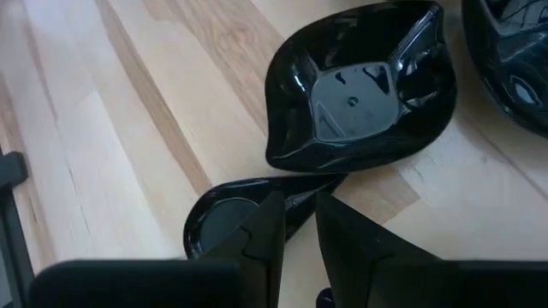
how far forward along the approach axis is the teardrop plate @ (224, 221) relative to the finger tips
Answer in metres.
0.017 m
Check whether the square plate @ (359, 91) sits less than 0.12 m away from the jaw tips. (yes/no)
yes
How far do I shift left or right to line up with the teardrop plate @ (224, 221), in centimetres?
3.5 cm to the left
